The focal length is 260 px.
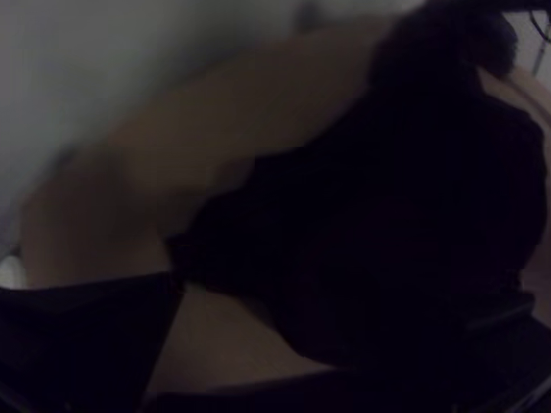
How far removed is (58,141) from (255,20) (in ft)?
1.70

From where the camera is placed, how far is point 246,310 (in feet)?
0.68

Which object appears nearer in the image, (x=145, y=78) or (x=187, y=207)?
(x=187, y=207)

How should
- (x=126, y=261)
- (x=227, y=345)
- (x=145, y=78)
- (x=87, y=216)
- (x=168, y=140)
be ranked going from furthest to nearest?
(x=145, y=78)
(x=168, y=140)
(x=87, y=216)
(x=126, y=261)
(x=227, y=345)

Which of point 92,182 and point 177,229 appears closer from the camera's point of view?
point 177,229

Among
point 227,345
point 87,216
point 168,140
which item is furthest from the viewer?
point 168,140

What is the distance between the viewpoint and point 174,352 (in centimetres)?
18.9

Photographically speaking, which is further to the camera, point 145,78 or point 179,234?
point 145,78

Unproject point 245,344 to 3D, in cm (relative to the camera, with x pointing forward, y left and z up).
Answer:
(19.1, 2.3, -11.1)

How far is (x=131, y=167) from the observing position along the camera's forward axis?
30.9 centimetres

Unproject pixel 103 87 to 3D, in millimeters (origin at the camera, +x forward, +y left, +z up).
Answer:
(409, 341, 243)

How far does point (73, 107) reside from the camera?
0.39 meters

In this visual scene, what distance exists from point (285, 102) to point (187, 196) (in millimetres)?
184

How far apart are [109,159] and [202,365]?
1.005 ft

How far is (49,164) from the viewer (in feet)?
1.38

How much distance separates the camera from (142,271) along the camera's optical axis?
0.760ft

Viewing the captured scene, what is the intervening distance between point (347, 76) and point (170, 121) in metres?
0.28

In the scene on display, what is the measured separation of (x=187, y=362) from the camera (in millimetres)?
185

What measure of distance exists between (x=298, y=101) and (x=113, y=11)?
387 mm

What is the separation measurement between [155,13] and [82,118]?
0.26 metres

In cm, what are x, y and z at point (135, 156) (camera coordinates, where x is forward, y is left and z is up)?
(32.1, 19.0, 7.0)

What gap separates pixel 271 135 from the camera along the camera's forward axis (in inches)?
12.21

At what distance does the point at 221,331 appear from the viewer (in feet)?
0.65
